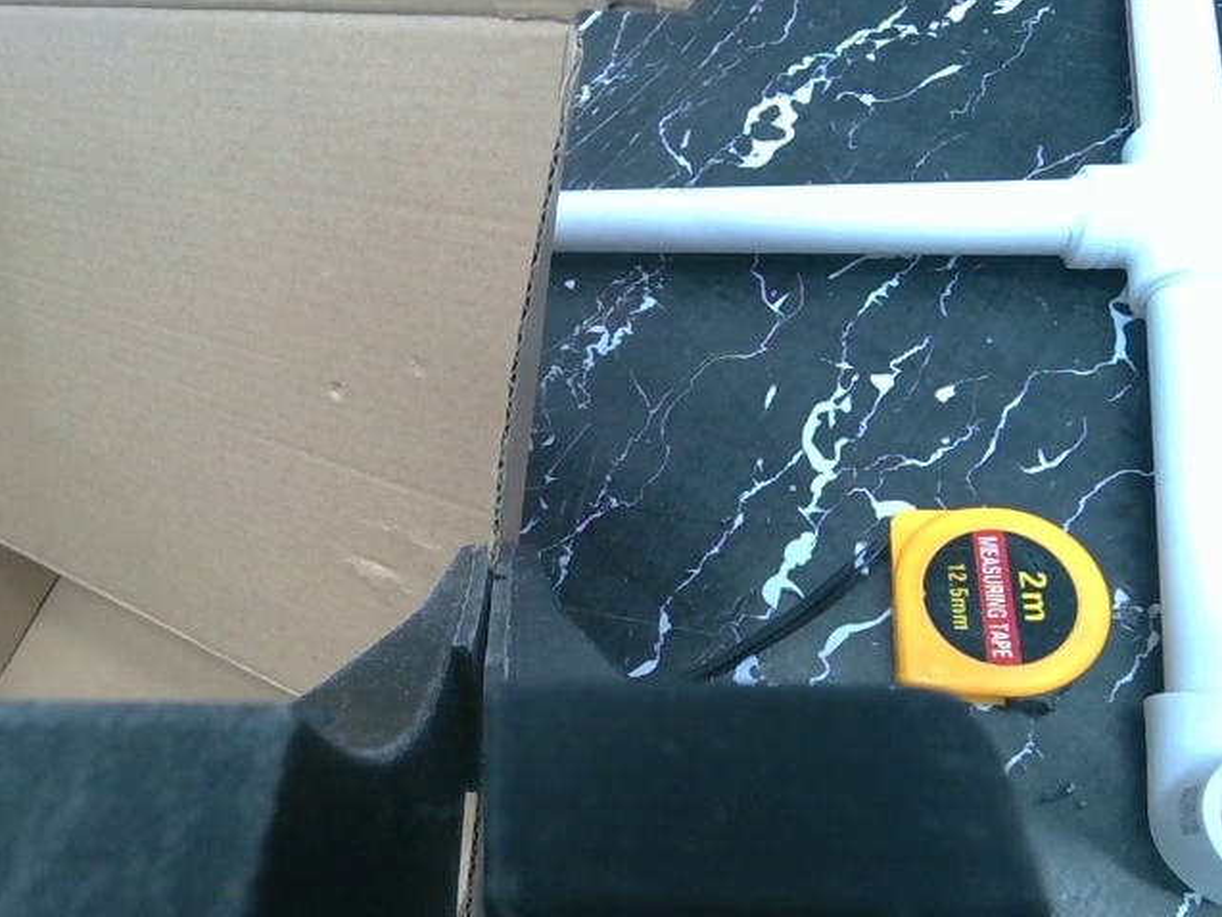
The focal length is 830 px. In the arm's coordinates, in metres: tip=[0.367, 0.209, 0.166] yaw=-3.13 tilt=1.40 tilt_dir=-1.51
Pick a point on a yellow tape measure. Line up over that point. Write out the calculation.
Yellow tape measure: at (1000, 599)
Spot straight below the gripper: (645, 731)
Offset right in the image ≈ 0.109 m
Offset up in the image ≈ 0.025 m
Image right, in the arm's axes = (cos(yaw), sin(yaw)) = (cos(-3.13), sin(-3.13)) = (-1.000, -0.012)
Image up, in the arm's axes = (-sin(yaw), cos(yaw)) = (0.012, -1.000)
Move = offset right × image right + offset up × image up = 0.109 × (-1.000, -0.012) + 0.025 × (0.012, -1.000) = (-0.109, -0.026) m
Target = tip + move = (0.367, 0.209) + (-0.109, -0.026) = (0.258, 0.183) m
Length of the move = √((-0.109)² + (-0.026)²) = 0.112 m
Lined up before moving (within 0.02 m)? 0.112 ≥ 0.02, so no
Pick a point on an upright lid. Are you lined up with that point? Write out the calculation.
Upright lid: at (221, 342)
Spot straight below the gripper: (645, 731)
Offset right in the image ≈ -0.084 m
Offset up in the image ≈ 0.082 m
Image right, in the arm's axes = (cos(yaw), sin(yaw)) = (cos(-3.13), sin(-3.13)) = (-1.000, -0.012)
Image up, in the arm's axes = (-sin(yaw), cos(yaw)) = (0.012, -1.000)
Move = offset right × image right + offset up × image up = -0.084 × (-1.000, -0.012) + 0.082 × (0.012, -1.000) = (0.085, -0.081) m
Target = tip + move = (0.367, 0.209) + (0.085, -0.081) = (0.452, 0.128) m
Length of the move = √(0.085² + (-0.081)²) = 0.117 m
Lined up (within 0.02 m)? 0.117 ≥ 0.02, so no
